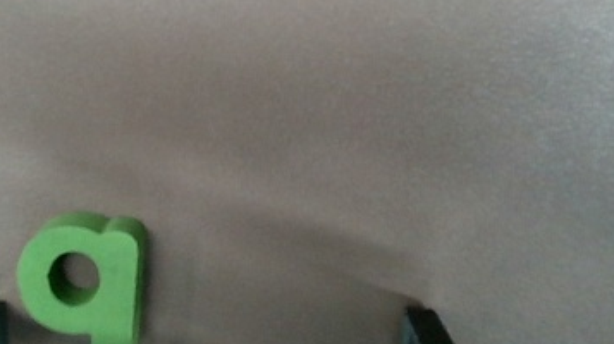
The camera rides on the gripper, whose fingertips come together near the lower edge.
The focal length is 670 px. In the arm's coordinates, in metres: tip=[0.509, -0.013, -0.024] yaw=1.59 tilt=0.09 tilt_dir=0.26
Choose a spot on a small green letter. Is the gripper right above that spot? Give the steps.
Small green letter: pixel (102, 312)
Going straight down, the gripper lands at: (206, 340)
Error right in the image ≈ -0.020 m
Error up in the image ≈ 0.021 m
Image right, in the arm's axes = (cos(yaw), sin(yaw)) = (cos(1.59), sin(1.59)) = (-0.019, 1.000)
Image up, in the arm's axes = (-sin(yaw), cos(yaw)) = (-1.000, -0.019)
Move = error right · image right + error up · image up = -0.020 · (-0.019, 1.000) + 0.021 · (-1.000, -0.019) = (-0.021, -0.020) m
New position = tip + move = (0.509, -0.013) + (-0.021, -0.020) = (0.488, -0.033) m
Distance to move = √((-0.021)² + (-0.020)²) = 0.029 m
Lined up (within 0.02 m)? 0.029 ≥ 0.02, so no
